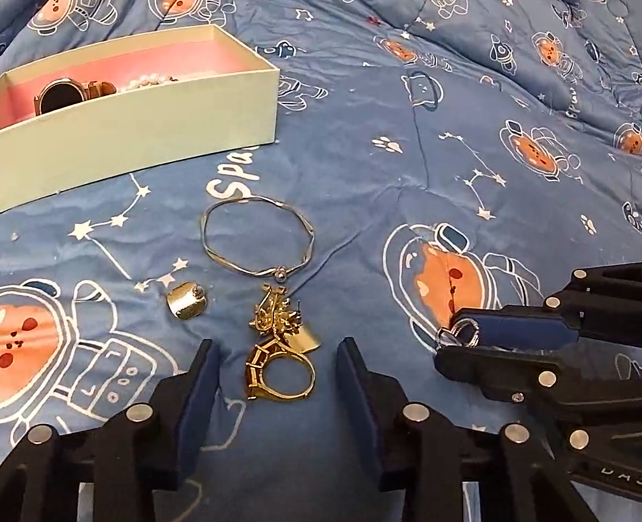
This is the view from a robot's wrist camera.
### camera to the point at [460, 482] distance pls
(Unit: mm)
The depth is 55 mm.

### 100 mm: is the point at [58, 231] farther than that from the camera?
yes

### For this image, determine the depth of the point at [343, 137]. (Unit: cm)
22.6 cm from the camera.

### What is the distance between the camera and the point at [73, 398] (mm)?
Looks like 87 mm.

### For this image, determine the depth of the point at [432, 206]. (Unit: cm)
The point at [432, 206] sits about 20.1 cm away.

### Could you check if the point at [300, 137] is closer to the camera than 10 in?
yes

